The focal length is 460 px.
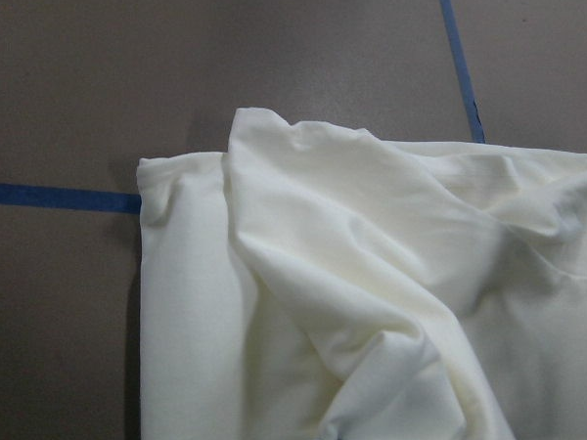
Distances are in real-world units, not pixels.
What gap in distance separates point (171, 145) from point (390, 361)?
0.488 ft

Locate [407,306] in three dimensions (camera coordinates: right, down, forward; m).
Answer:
(0.052, 0.040, 0.209)

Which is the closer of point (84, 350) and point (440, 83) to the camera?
point (84, 350)

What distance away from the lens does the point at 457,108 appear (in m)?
0.30

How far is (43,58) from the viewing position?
23.4 centimetres

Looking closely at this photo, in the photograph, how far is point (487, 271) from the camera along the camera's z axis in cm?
24.3

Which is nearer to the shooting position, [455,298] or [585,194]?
[455,298]

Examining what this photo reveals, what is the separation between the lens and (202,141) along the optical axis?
24.0cm

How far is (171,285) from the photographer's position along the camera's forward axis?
193mm

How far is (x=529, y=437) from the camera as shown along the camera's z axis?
22.2 cm

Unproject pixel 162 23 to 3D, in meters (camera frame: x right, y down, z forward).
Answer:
(-0.075, -0.113, 0.262)

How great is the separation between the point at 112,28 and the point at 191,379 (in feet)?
0.63

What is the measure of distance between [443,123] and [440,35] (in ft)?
0.26

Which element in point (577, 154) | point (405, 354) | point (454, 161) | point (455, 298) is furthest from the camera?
point (577, 154)

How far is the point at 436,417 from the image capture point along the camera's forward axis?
18.5 cm

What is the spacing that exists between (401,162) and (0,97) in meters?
0.20

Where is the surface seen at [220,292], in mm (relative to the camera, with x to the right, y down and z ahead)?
(-31, 31, 196)

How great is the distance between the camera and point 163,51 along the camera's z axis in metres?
0.26

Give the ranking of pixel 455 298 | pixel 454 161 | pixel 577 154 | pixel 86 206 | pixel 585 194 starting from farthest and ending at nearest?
pixel 577 154, pixel 585 194, pixel 454 161, pixel 455 298, pixel 86 206

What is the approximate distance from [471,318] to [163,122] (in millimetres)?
190

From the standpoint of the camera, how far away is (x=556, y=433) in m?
0.23

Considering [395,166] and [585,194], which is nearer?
[395,166]

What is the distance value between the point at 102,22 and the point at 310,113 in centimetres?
12.6
